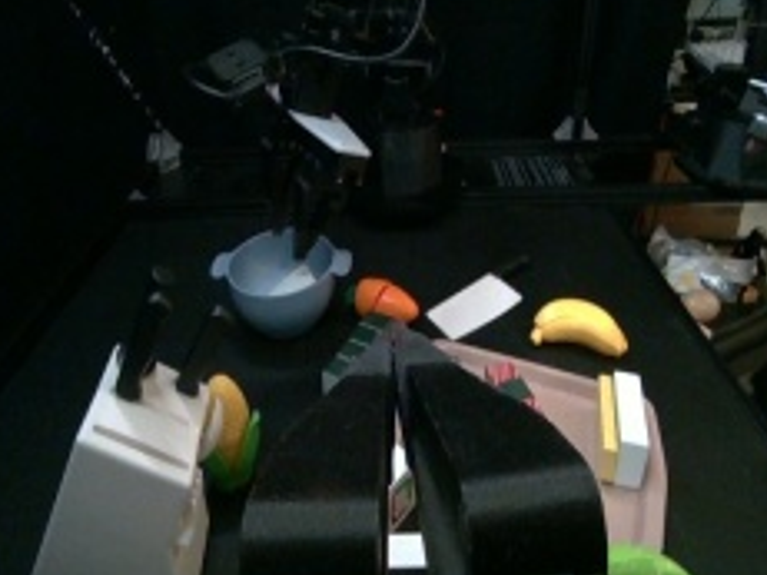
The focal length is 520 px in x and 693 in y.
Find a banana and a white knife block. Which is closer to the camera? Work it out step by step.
Banana: at (579, 327), depth ≈ 49.4 cm
White knife block: at (117, 500), depth ≈ 28.3 cm
Compare the depths: 28.3 < 49.4
Answer: white knife block
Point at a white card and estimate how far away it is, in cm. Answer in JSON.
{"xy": [473, 307], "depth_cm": 55.2}
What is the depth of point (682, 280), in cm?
93.2
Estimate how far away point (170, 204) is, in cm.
73.6
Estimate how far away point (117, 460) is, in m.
0.275
